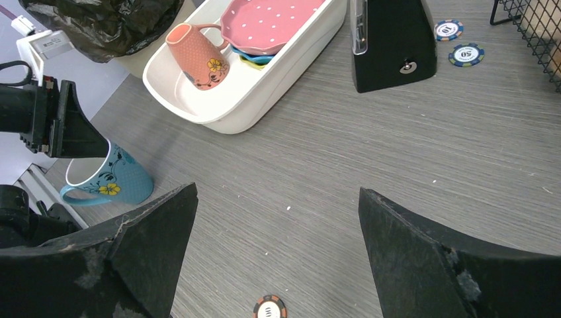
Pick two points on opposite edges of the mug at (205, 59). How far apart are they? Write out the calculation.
True span ≈ 11.2 cm
Opposite edges: (188, 24), (218, 84)
Apparent span = sqrt((218 - 188)^2 + (84 - 24)^2) = 67 px
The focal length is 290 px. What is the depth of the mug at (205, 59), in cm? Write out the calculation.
Depth = focal length * true span / apparent span = 290 * 11.2 / 67 = 48.5 cm
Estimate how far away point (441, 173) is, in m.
0.32
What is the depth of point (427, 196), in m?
0.31
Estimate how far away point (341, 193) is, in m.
0.35
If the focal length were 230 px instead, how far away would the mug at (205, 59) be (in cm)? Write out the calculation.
Depth = focal length * true span / apparent span = 230 * 11.2 / 67 = 38.4 cm
